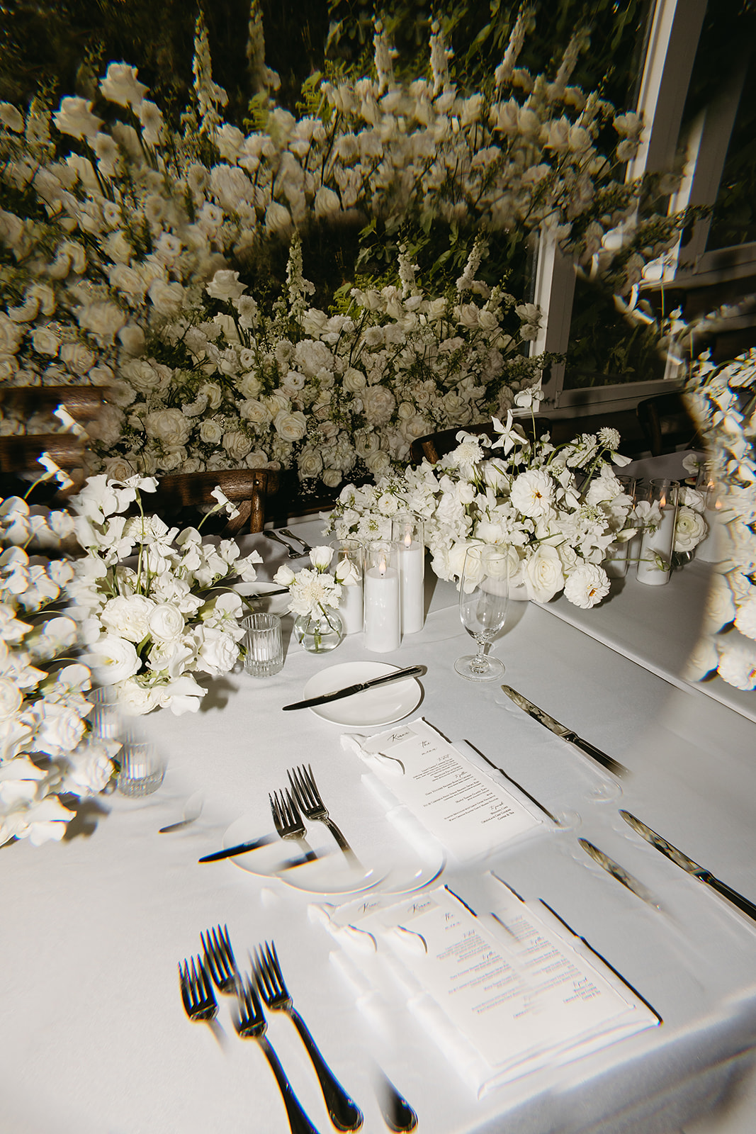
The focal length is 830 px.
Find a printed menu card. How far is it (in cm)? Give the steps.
Pixel: (494, 982)
Edge pixels: (336, 918), (653, 1025)
Size in the image = √((653 − 336)² + (1025 − 918)²) = 335 px
Physical size ≈ 26.4 cm
Depth = focal length × physical size / size in the image = 830 × 26.4 / 335 = 65.4 cm
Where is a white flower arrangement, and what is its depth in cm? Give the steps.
Pixel: (508, 509)
Edge pixels: (340, 498), (630, 516)
Size in the image = √((630 − 340)² + (516 − 498)²) = 291 px
Physical size ≈ 40.0 cm
Depth = focal length × physical size / size in the image = 830 × 40.0 / 291 = 114.1 cm
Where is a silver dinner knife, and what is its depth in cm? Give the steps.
Pixel: (357, 687)
Edge pixels: (283, 710), (424, 667)
Size in the image = √((424 − 283)² + (710 − 667)²) = 147 px
Physical size ≈ 18.1 cm
Depth = focal length × physical size / size in the image = 830 × 18.1 / 147 = 102.2 cm
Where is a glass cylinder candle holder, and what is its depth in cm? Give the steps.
Pixel: (410, 570)
Edge pixels: (407, 512), (414, 633)
Size in the image = √((414 − 407)² + (633 − 512)²) = 121 px
Physical size ≈ 16.5 cm
Depth = focal length × physical size / size in the image = 830 × 16.5 / 121 = 113.2 cm
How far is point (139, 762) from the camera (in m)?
0.849
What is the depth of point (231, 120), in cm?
152.0
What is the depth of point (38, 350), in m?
1.470
